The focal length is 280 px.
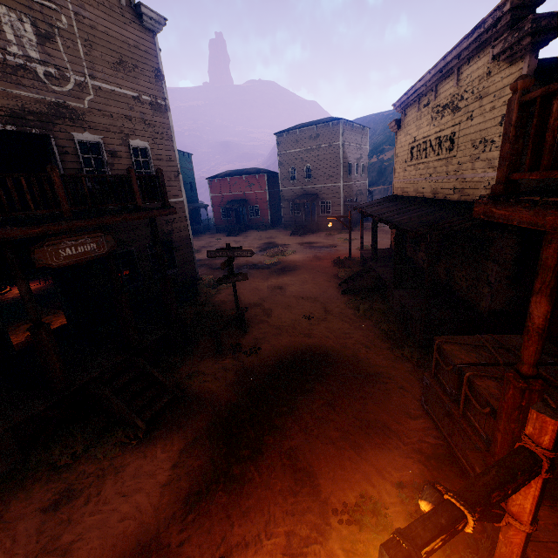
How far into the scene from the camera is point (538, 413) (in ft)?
6.85

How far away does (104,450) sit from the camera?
19.7 ft

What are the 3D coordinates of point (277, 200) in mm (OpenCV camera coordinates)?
(-184, -10969, 39219)

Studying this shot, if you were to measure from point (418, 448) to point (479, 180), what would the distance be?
7591 millimetres

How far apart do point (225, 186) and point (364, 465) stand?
1400 inches

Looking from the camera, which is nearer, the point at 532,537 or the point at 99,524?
the point at 532,537

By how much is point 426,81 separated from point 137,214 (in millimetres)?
11910

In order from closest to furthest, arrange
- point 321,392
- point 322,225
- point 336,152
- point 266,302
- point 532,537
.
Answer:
point 532,537, point 321,392, point 266,302, point 336,152, point 322,225

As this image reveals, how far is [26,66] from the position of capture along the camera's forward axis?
782 cm

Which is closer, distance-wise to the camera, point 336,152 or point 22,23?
point 22,23

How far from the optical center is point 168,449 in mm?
6012

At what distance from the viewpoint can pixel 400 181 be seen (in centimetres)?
1532

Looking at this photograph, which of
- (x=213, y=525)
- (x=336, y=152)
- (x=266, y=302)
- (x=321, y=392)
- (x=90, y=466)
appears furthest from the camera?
(x=336, y=152)

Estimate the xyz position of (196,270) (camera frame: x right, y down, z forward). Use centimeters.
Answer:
(-427, -43, 1446)

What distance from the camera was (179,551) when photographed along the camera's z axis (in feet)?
14.0

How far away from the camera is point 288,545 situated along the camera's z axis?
4238 mm

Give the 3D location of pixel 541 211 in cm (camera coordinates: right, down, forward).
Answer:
(226, -58, 240)

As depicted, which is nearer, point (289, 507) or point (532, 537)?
point (532, 537)

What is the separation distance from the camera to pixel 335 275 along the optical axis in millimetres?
16438

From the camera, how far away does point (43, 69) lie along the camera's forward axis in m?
8.15

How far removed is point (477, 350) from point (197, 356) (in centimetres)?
783

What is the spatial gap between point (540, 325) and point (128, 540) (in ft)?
21.7

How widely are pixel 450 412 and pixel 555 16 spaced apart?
841cm
